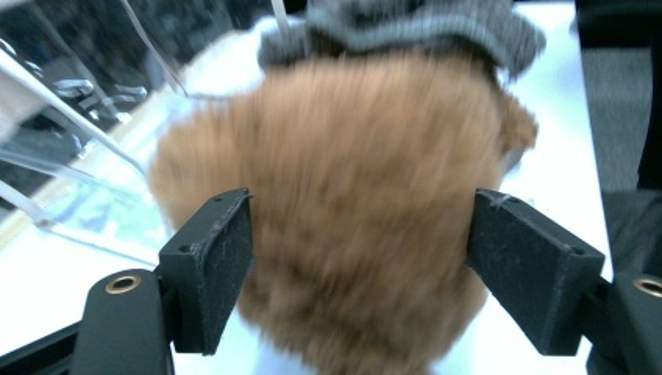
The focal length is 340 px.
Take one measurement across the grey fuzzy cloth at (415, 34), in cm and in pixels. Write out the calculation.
Actual size ≈ 15.9 cm
Edge pixels: (290, 29), (543, 40)
Apparent size = sqrt((543 - 290)^2 + (40 - 29)^2) = 253 px
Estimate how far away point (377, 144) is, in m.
0.114
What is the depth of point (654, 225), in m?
0.336
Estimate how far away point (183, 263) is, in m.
0.063
